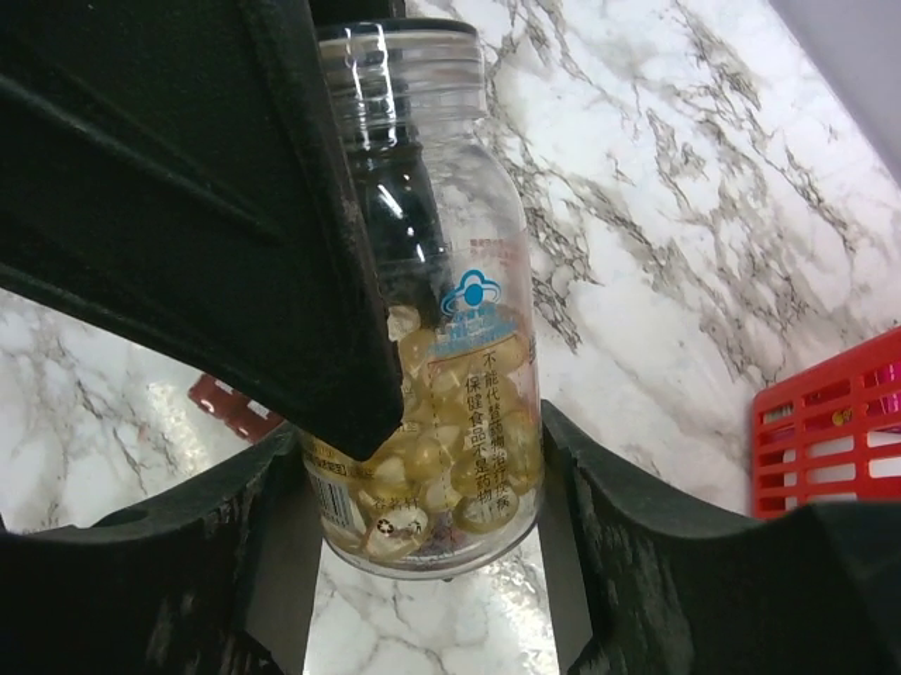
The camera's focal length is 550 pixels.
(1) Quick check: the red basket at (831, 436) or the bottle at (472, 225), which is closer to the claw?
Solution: the bottle
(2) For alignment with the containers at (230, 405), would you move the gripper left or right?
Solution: left
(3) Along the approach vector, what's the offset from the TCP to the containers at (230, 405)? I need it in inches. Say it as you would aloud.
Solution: four inches
